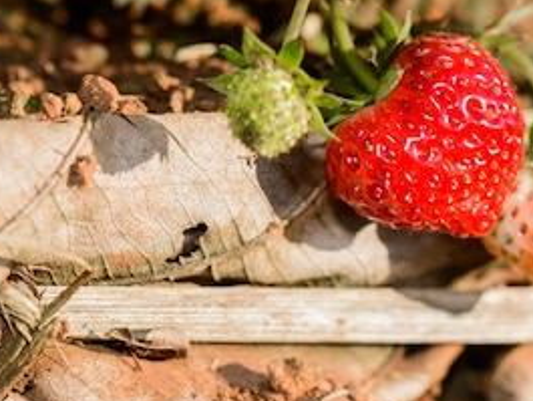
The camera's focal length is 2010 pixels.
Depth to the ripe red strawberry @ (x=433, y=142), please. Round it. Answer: Around 27 centimetres.
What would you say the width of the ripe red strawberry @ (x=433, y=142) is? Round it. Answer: Around 3 centimetres across.
